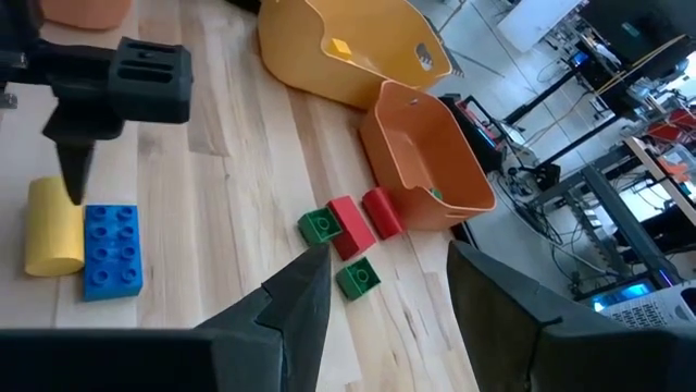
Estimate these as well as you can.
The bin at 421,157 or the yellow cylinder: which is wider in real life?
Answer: bin
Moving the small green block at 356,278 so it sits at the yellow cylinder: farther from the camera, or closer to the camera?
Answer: closer
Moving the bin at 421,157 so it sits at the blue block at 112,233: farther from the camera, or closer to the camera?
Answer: closer
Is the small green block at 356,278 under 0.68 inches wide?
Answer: No.
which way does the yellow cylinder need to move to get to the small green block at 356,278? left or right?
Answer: right
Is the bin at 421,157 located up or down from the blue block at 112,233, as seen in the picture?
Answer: up
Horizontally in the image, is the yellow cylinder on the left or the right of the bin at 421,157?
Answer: left
